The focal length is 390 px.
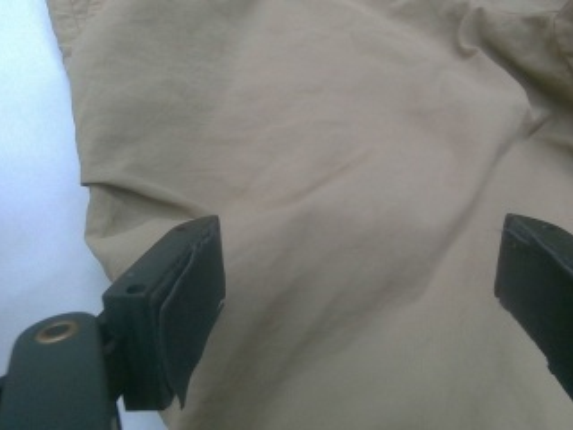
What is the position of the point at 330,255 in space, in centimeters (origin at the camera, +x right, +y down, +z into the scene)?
(2.0, 1.8, 17.3)

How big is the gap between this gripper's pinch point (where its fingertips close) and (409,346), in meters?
0.070

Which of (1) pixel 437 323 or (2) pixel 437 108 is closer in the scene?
(1) pixel 437 323

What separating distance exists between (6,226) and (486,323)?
0.205 metres

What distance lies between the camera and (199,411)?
138 millimetres

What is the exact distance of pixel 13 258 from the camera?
0.531 feet

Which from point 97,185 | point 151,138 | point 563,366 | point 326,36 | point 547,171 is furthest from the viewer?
point 326,36

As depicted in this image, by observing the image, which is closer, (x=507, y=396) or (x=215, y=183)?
(x=507, y=396)

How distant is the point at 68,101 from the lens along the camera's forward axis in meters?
0.205

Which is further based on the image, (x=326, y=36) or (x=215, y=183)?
(x=326, y=36)

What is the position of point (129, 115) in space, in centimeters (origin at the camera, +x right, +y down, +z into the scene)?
(-6.7, -4.3, 17.4)

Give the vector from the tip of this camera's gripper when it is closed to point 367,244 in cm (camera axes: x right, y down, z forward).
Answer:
(1.8, 0.6, 6.6)

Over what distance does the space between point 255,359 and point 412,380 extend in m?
0.062

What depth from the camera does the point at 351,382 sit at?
147 mm

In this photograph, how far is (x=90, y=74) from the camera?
17.5 cm

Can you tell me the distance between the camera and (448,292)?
0.167m

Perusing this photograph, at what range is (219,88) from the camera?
0.697ft

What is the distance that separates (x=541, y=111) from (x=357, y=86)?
0.120 meters

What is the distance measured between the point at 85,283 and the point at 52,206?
40 mm

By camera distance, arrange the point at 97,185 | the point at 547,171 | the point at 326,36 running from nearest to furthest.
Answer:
1. the point at 97,185
2. the point at 547,171
3. the point at 326,36

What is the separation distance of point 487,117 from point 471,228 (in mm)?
86

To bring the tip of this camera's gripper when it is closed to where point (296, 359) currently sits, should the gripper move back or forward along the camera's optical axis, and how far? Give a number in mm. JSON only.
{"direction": "forward", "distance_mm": 38}

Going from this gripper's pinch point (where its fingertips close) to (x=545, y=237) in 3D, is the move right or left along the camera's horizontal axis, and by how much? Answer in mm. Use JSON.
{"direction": "right", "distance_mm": 36}

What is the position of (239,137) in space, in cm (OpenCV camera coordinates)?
(-2.4, -4.0, 20.2)

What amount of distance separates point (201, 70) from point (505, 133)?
18.0 centimetres

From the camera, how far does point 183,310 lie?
0.251 feet

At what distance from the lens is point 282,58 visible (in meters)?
0.237
